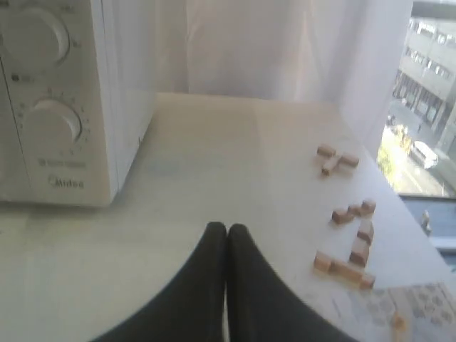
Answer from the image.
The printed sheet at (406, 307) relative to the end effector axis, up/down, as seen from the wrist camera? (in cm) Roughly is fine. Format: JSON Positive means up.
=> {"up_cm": -17}
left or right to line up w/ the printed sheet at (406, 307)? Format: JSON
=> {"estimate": "right"}
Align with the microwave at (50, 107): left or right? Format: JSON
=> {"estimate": "left"}
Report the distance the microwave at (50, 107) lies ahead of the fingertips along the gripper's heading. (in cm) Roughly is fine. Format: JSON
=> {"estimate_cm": 21}
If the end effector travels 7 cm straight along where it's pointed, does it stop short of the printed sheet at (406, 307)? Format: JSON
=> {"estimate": true}
